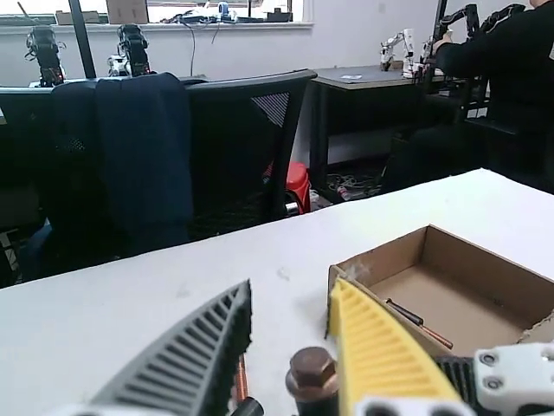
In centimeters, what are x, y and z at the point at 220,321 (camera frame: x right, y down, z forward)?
(-1.5, 3.0, 10.4)

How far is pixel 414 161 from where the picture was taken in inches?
79.21

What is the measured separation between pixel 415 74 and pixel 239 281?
1.98 metres

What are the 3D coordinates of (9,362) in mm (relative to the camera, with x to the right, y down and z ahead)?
(-237, 135, 345)

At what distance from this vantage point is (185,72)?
7.460 feet

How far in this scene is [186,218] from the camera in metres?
0.54

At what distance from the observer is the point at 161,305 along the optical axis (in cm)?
40.7

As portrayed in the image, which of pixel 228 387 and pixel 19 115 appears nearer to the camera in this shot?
pixel 228 387

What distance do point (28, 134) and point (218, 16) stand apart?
2.10m

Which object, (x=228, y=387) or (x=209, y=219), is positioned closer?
(x=228, y=387)

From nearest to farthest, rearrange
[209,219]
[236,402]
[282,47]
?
[236,402], [209,219], [282,47]

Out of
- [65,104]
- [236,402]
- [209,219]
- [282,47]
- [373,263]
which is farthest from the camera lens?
[282,47]

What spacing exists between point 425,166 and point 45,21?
2.06 metres

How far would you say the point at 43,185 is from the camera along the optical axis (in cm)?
59.1

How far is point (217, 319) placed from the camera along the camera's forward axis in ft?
0.34

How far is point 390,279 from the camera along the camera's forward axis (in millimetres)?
430

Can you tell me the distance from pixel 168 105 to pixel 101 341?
0.968ft

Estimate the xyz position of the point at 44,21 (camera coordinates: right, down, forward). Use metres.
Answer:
(-1.182, -0.954, 1.978)

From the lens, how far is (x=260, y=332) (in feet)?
1.21

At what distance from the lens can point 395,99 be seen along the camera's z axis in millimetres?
2607

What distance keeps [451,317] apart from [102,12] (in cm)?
234.6

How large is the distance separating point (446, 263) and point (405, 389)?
38.8 cm

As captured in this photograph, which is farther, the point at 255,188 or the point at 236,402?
the point at 255,188
